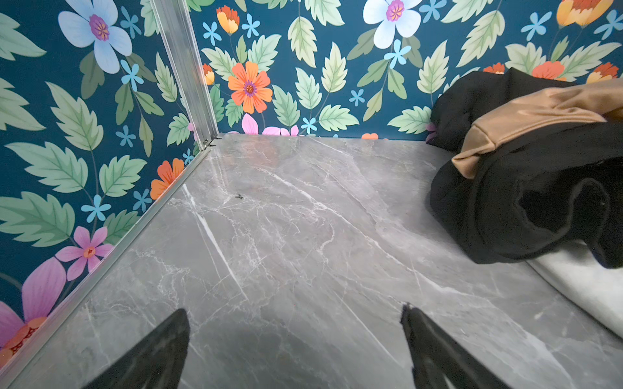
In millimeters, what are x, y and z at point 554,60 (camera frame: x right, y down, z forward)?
(369, -191, 355)

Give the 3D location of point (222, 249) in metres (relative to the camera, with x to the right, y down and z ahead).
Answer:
(-0.096, 0.055, 0.227)

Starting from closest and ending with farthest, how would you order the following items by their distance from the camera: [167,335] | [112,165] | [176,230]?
[167,335] → [176,230] → [112,165]

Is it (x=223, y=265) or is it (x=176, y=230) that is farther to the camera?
(x=176, y=230)

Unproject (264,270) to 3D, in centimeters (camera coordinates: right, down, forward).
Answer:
(-4.7, 7.0, 21.0)

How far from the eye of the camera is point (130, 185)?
1.006 feet

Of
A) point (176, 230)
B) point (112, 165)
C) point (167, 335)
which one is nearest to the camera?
point (167, 335)

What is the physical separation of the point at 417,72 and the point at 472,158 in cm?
21.3

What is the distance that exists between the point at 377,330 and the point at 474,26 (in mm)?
416

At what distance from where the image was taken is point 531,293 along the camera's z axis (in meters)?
0.20

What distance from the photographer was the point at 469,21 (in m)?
0.33

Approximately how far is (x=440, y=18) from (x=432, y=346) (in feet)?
1.37

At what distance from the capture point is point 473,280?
20.9 centimetres

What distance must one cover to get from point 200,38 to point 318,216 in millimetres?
362

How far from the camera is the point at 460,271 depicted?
0.704 feet

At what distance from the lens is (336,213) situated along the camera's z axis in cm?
27.0

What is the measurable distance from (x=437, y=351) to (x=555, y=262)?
0.21 m

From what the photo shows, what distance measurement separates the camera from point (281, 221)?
25.8 centimetres

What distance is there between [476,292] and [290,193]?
21.7 centimetres

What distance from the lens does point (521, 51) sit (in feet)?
1.15

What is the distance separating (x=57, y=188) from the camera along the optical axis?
0.22m

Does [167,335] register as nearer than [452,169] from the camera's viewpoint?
Yes

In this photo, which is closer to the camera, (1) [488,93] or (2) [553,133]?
(2) [553,133]
